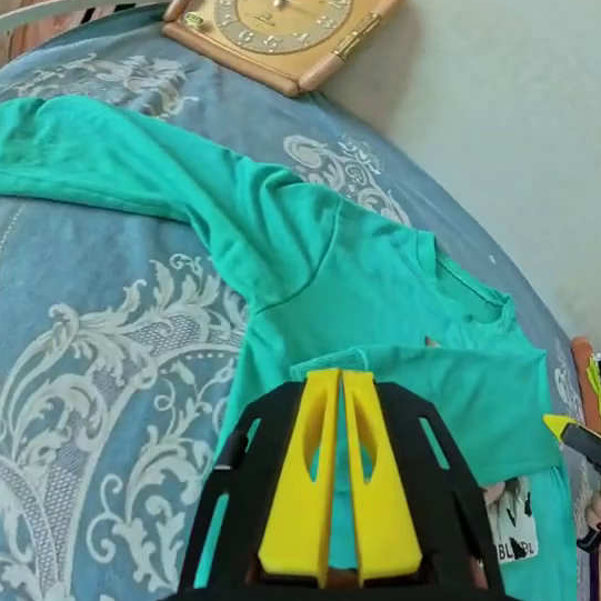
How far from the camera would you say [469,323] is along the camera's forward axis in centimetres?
49.1

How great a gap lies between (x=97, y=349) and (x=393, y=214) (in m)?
0.512

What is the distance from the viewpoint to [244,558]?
5.1 cm

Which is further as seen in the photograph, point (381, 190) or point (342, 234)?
point (381, 190)

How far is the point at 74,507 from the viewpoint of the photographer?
5.47 inches

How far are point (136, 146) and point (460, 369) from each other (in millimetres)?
497

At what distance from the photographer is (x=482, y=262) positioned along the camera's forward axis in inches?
27.56

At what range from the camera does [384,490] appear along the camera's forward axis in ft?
0.213

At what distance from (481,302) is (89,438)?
0.652 metres

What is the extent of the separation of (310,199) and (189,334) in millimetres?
232

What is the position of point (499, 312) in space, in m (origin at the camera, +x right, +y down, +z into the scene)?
(0.426, 0.006, 0.597)

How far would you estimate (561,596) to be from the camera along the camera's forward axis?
24.4cm

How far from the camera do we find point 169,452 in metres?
0.189

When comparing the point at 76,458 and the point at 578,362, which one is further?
the point at 578,362

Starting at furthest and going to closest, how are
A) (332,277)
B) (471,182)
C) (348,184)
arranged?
1. (471,182)
2. (348,184)
3. (332,277)

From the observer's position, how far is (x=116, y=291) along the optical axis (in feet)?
0.789

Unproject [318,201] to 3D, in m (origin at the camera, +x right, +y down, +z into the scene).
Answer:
(0.020, -0.128, 0.403)

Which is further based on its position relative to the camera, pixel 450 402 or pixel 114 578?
pixel 450 402

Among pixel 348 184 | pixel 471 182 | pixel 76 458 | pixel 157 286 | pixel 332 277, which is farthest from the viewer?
pixel 471 182

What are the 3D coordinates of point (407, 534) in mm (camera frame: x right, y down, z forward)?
(23, 51, 53)

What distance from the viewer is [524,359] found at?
56.4 cm

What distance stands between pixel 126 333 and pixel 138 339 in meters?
0.011

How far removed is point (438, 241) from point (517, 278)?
0.439 metres
